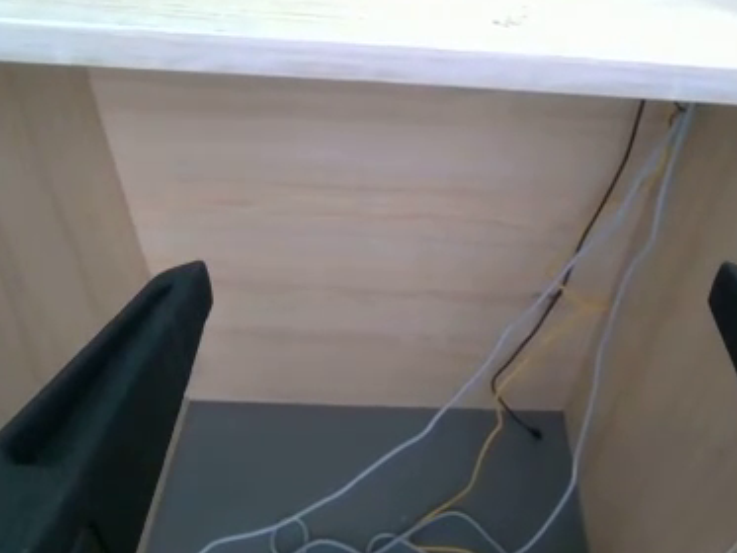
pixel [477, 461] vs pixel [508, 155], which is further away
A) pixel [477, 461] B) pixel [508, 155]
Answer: A
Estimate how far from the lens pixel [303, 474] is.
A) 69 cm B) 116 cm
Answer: B
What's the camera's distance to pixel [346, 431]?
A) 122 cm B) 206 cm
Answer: A
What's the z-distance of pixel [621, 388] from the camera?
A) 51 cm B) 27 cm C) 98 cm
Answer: C
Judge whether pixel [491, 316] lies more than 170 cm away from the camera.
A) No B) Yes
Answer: A
